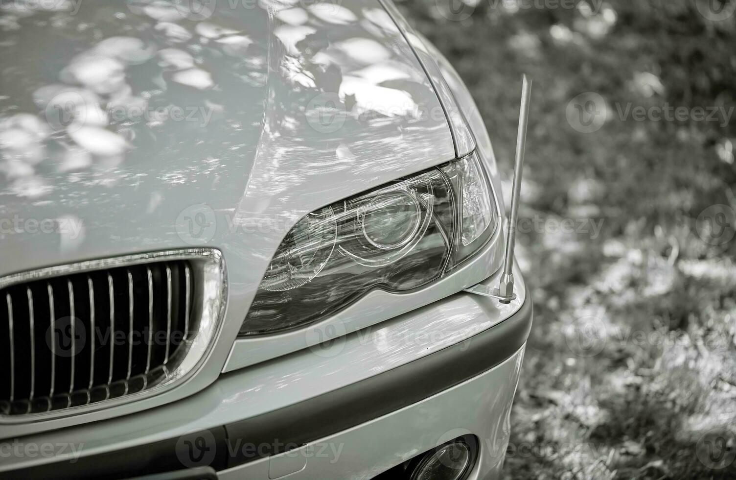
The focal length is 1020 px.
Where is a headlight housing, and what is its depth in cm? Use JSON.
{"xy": [376, 246], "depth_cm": 133.7}
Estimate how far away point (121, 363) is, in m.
1.236
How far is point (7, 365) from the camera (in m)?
1.197
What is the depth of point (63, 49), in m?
1.365
